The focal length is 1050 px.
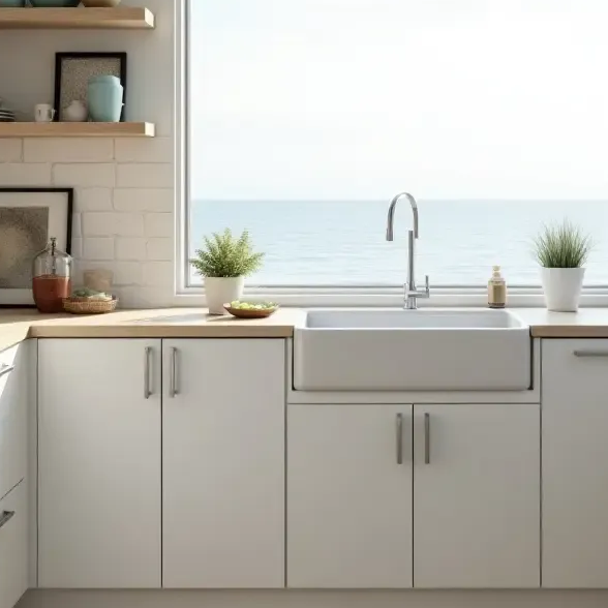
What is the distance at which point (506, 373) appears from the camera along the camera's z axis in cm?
320

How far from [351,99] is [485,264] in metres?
0.81

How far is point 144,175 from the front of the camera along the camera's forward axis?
150 inches

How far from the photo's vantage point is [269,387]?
326 cm

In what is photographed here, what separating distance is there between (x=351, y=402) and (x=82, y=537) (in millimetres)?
924

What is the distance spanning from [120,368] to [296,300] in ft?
2.62

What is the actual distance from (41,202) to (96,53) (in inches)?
22.4

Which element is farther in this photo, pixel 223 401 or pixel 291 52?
pixel 291 52

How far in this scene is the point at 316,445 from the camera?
326 centimetres

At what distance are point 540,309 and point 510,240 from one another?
1.17 feet

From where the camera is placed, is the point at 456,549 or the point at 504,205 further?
the point at 504,205

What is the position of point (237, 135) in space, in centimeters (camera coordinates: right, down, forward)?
(-25, -64, 397)

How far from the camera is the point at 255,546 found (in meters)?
3.31

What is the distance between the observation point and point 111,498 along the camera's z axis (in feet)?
10.9

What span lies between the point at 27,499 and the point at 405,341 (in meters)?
1.25

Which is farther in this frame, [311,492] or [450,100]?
[450,100]

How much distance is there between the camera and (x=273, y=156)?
3.98 metres

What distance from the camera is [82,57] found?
12.4 ft

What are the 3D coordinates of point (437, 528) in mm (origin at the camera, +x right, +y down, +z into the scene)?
(412, 688, 3267)

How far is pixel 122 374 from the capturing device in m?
3.29

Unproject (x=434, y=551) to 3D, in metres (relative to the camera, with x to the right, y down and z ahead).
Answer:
(0.40, 0.76, 3.28)
